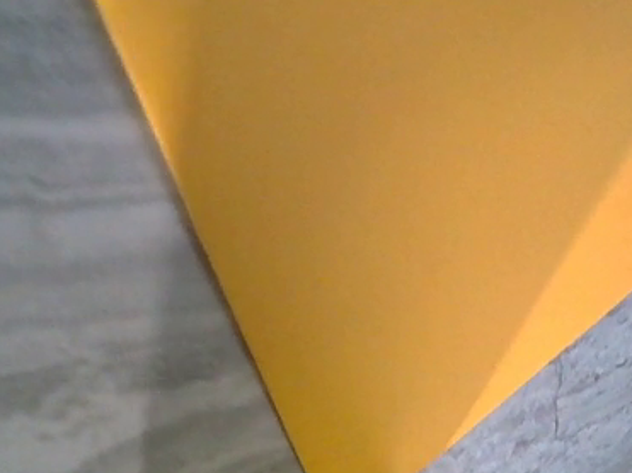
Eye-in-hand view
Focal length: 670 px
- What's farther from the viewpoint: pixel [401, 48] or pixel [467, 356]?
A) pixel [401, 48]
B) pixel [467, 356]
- B) pixel [467, 356]
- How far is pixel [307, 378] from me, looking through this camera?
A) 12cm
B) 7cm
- B) 7cm
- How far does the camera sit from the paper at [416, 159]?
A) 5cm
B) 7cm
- B) 7cm
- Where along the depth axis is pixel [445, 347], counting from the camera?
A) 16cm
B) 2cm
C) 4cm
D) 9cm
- D) 9cm
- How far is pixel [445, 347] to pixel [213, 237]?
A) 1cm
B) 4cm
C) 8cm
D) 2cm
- B) 4cm
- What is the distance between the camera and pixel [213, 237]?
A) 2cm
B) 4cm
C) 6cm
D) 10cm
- C) 6cm
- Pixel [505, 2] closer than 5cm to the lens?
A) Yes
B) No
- B) No
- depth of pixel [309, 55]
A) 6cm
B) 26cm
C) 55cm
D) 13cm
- A) 6cm
